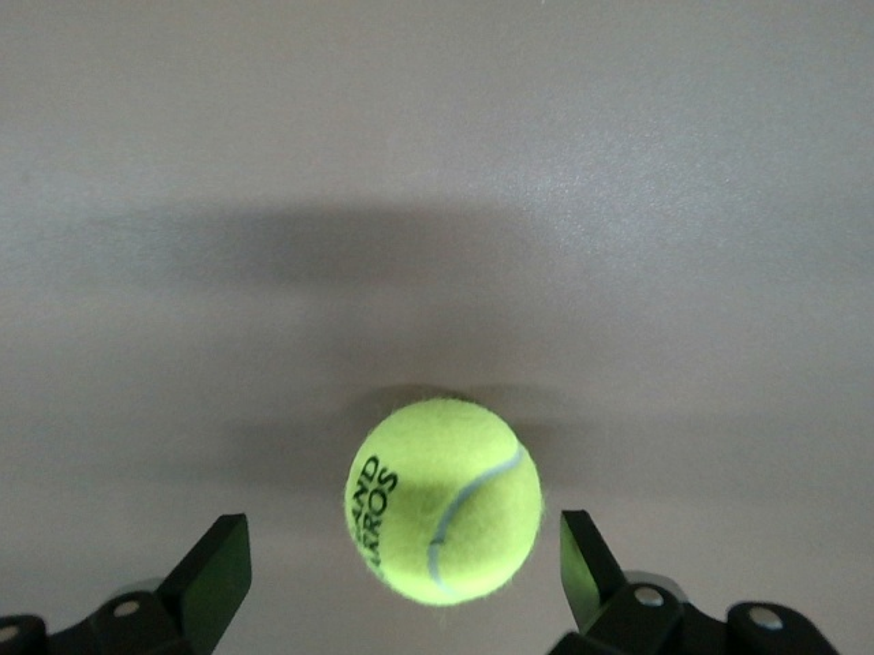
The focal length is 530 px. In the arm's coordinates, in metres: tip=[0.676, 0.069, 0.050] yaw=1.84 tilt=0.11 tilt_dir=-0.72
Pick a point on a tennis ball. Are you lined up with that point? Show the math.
Tennis ball: at (444, 498)
Going straight down, the gripper lands at: (405, 521)
Offset right in the image ≈ 0.013 m
Offset up in the image ≈ 0.015 m
Image right, in the arm's axes = (cos(yaw), sin(yaw)) = (cos(1.84), sin(1.84)) = (-0.266, 0.964)
Image up, in the arm's axes = (-sin(yaw), cos(yaw)) = (-0.964, -0.266)
Move = offset right × image right + offset up × image up = 0.013 × (-0.266, 0.964) + 0.015 × (-0.964, -0.266) = (-0.018, 0.009) m
Goal = tip + move = (0.676, 0.069) + (-0.018, 0.009) = (0.658, 0.078) m
Length of the move = √((-0.018)² + 0.009²) = 0.02012 m
Lined up (within 0.02 m)? 0.02012 ≥ 0.02, so no
